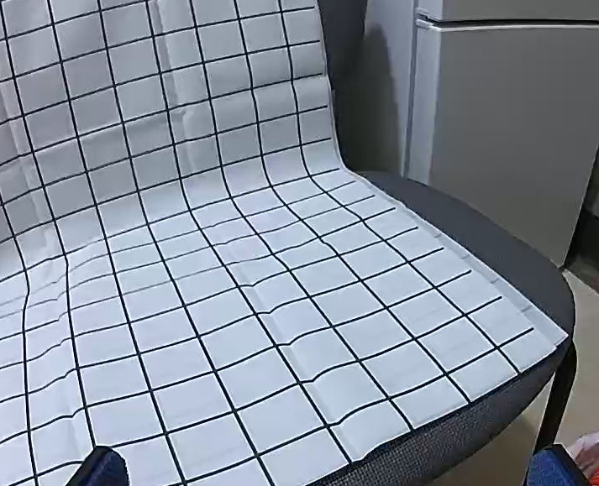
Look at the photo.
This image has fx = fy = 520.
How much distance separates the camera from the surface at x=491, y=138 (millimeters)? Roughly is fine. 730 mm
How far back from the lens is the surface at x=234, y=248 (millimeters)? Roughly is fine. 478 mm
Depth of the surface at x=501, y=57 minus depth of the surface at x=428, y=299 (millimeters)? Roughly is fine. 254 mm
Which one's nearer, the surface at x=397, y=215 or the surface at x=119, y=391? the surface at x=119, y=391
Find the distance between the surface at x=68, y=349 and the camera. [millimeters] Roughly is fine. 361 mm
